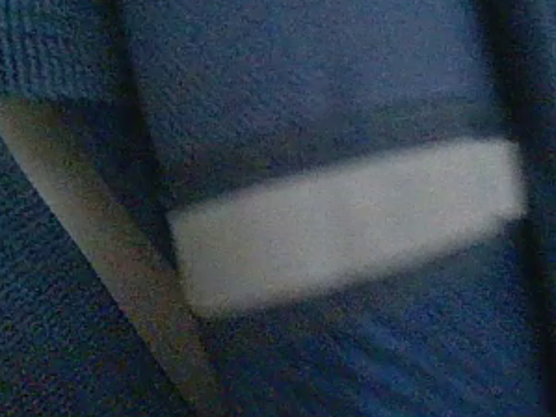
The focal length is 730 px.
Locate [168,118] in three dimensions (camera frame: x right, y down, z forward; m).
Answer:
(-0.012, -0.010, 0.080)

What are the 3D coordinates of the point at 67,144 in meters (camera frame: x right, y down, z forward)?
(-0.027, -0.008, 0.097)

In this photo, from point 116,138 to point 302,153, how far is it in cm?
2.6

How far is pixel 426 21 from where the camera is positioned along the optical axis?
8.1 cm

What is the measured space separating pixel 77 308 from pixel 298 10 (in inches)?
1.74

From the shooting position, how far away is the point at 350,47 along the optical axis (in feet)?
0.253

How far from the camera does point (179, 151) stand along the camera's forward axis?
80mm

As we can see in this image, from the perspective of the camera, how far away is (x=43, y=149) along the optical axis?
95mm

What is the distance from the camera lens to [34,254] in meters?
0.087

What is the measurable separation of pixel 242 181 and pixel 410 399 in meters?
0.031

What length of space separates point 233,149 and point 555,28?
0.142 feet

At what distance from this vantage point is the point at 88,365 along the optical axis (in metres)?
0.091

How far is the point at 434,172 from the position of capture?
0.081m

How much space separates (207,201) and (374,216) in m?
0.018

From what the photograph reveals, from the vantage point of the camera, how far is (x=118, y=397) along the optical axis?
0.093 m

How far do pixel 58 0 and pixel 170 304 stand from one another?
4.3 centimetres

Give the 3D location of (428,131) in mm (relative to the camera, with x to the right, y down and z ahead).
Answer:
(17, -9, 80)

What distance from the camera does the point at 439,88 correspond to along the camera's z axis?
0.265 ft
